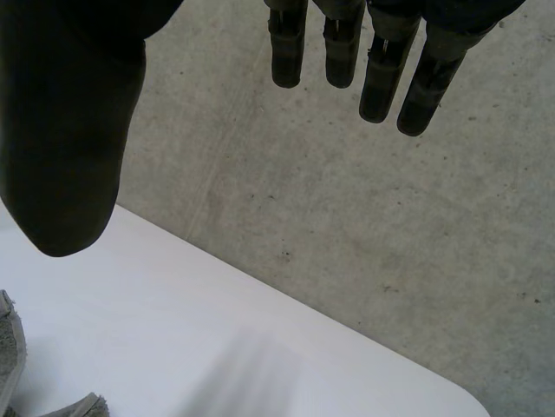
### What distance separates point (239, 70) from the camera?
661 mm

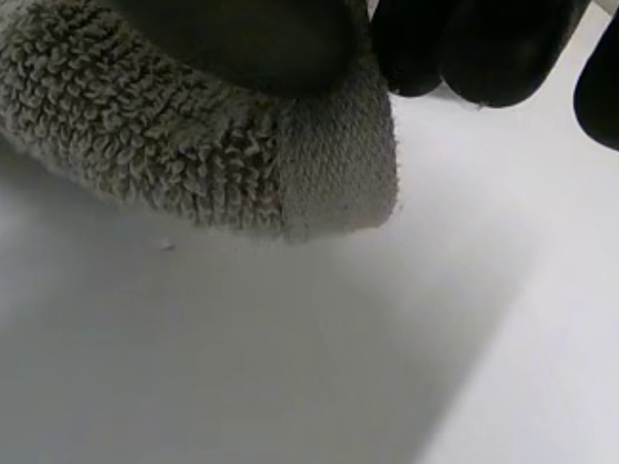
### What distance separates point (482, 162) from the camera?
263 mm

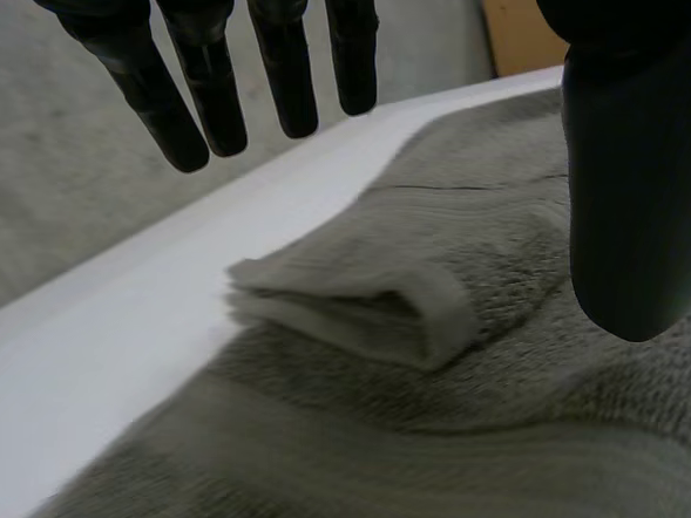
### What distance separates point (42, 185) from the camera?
542 mm

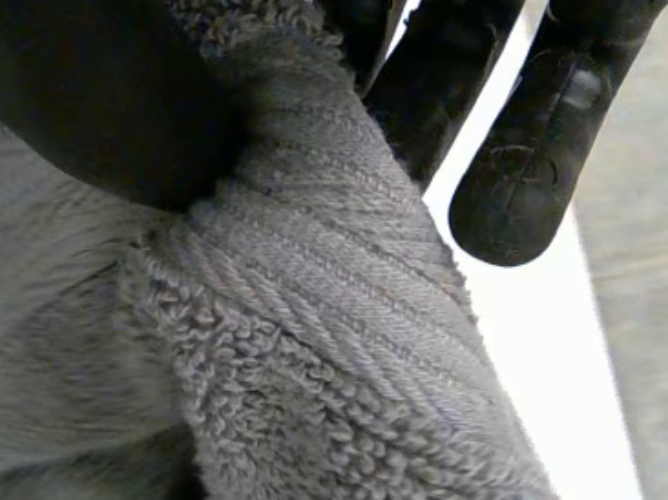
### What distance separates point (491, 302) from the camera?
491 mm

